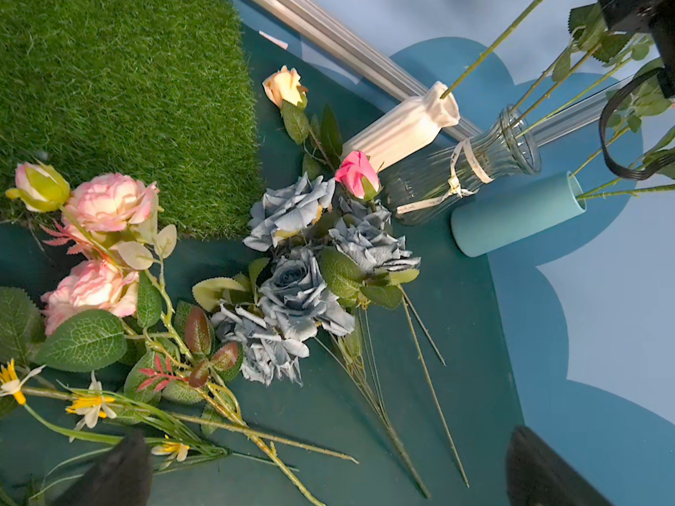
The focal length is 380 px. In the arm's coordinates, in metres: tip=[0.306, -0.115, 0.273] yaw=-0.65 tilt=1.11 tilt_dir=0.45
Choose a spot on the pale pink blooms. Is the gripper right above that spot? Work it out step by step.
Pale pink blooms: pixel (109, 203)
Where the gripper would land: (88, 426)
Gap right in the picture ≈ -0.031 m (as if seen from straight overhead; perspective puts the point's pixel right of the landing spot)
Gap up in the picture ≈ 0.125 m
Picture right, in the arm's axes = (cos(yaw), sin(yaw)) = (cos(-0.65), sin(-0.65)) = (0.796, -0.605)
Picture up, in the arm's axes = (-sin(yaw), cos(yaw)) = (0.605, 0.796)
Move = gap right · picture right + gap up · picture up = -0.031 · (0.796, -0.605) + 0.125 · (0.605, 0.796) = (0.051, 0.118) m
New position = tip + move = (0.306, -0.115) + (0.051, 0.118) = (0.357, 0.003) m
Distance to move = √(0.051² + 0.118²) = 0.129 m
Lined up (within 0.02 m)? 0.129 ≥ 0.02, so no
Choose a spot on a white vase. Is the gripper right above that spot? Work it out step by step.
White vase: pixel (403, 127)
Where the gripper would land: (88, 426)
Gap right in the picture ≈ 0.236 m
Gap up in the picture ≈ 0.294 m
Picture right, in the arm's axes = (cos(yaw), sin(yaw)) = (cos(-0.65), sin(-0.65)) = (0.796, -0.605)
Picture up, in the arm's axes = (-sin(yaw), cos(yaw)) = (0.605, 0.796)
Move = gap right · picture right + gap up · picture up = 0.236 · (0.796, -0.605) + 0.294 · (0.605, 0.796) = (0.366, 0.091) m
New position = tip + move = (0.306, -0.115) + (0.366, 0.091) = (0.672, -0.024) m
Distance to move = √(0.366² + 0.091²) = 0.377 m
Lined up (within 0.02 m)? 0.377 ≥ 0.02, so no
